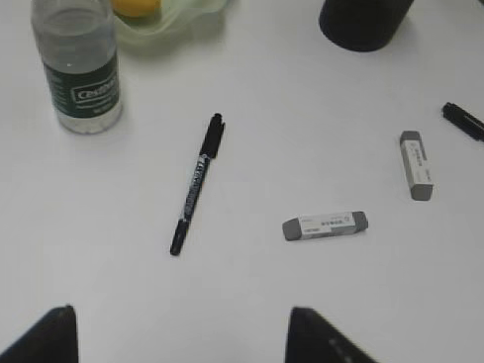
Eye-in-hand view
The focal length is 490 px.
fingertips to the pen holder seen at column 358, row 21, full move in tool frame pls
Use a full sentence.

Relative to the gripper's fingertips, the pen holder seen at column 358, row 21 is positioned 6.8 inches right, 2.9 inches up and 15.8 inches forward.

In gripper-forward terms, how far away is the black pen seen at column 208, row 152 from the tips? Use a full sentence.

The black pen seen at column 208, row 152 lies ahead of the gripper tips, along the gripper axis, by 12.0 inches.

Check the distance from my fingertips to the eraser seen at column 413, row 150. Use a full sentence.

Measured at the fingertips, my distance to the eraser seen at column 413, row 150 is 14.8 inches.

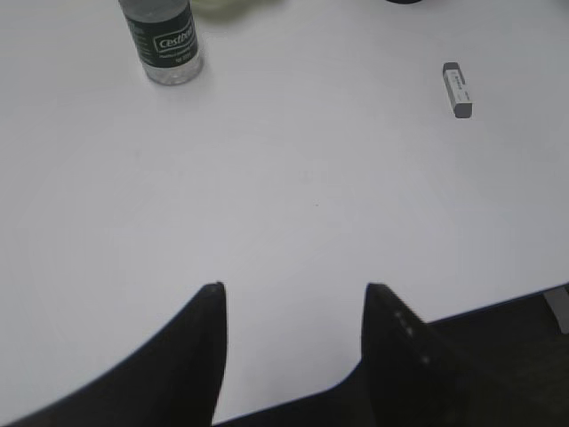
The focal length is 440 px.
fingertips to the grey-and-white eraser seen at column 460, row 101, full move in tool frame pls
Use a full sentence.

Relative to the gripper's fingertips, the grey-and-white eraser seen at column 460, row 101 is positioned 6.5 inches right, 0.3 inches up and 13.0 inches forward.

